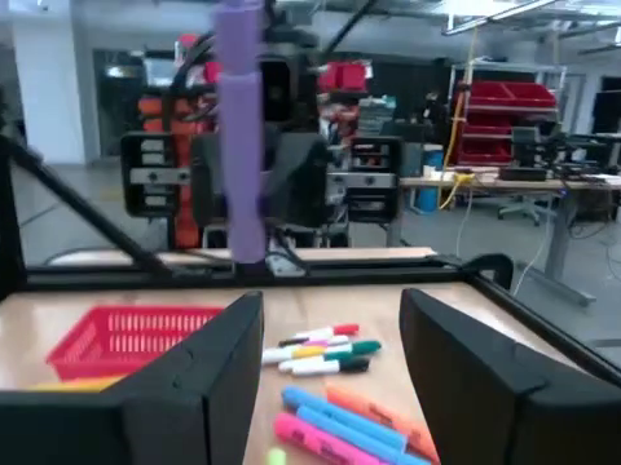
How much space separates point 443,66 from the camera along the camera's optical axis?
494.9 cm

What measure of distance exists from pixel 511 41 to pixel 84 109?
17.101ft

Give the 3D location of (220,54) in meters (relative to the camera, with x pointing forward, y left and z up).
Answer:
(0.162, 0.035, 0.069)

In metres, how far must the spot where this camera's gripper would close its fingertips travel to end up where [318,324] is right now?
0.459

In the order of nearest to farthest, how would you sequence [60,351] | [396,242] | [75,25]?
[60,351]
[396,242]
[75,25]

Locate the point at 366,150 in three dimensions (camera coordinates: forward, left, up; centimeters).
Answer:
(27.7, -3.6, 5.4)

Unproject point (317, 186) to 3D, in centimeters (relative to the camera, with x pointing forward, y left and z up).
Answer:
(24.7, -0.4, 2.7)

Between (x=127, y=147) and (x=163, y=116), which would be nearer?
(x=127, y=147)

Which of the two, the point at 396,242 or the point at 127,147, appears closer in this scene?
the point at 127,147

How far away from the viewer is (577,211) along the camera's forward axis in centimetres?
294.6

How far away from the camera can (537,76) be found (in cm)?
512.5

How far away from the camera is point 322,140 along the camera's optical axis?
251 millimetres

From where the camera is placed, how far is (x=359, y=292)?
0.664 metres

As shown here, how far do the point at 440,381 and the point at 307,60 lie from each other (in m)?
0.239

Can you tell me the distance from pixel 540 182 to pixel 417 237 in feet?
4.565

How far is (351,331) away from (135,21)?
5344 mm

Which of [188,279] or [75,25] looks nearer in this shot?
[188,279]

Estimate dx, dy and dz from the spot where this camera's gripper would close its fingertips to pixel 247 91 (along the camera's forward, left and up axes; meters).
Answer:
(0.059, 0.030, 0.076)

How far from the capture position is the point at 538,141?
4425 mm

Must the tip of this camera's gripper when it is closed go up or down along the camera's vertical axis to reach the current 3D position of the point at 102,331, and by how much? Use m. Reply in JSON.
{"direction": "down", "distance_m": 0.090}

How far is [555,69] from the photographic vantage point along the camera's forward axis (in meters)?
5.057

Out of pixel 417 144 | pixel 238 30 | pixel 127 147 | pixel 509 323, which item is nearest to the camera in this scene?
pixel 238 30

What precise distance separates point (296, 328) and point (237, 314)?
46.6cm

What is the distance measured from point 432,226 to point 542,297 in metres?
1.474

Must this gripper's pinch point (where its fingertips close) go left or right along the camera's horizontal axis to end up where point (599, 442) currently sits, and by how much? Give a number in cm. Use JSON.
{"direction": "right", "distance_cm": 2.7}

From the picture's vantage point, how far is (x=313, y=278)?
0.673 metres

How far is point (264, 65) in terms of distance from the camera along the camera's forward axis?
26.7cm
